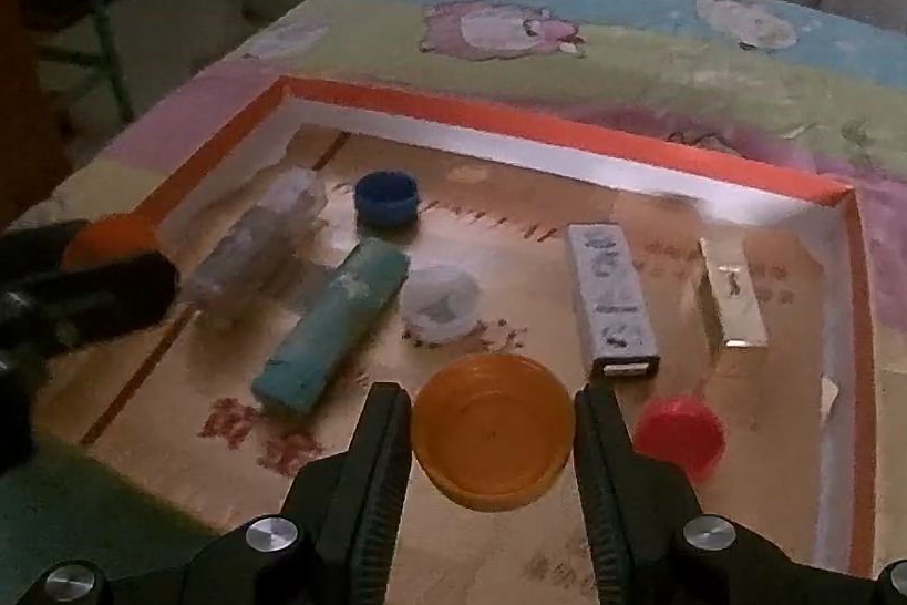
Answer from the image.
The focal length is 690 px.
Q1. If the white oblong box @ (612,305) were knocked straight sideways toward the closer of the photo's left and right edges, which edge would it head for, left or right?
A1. right

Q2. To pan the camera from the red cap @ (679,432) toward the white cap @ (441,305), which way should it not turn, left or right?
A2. right

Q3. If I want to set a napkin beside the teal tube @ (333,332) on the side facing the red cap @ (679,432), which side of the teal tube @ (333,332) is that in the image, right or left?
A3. right

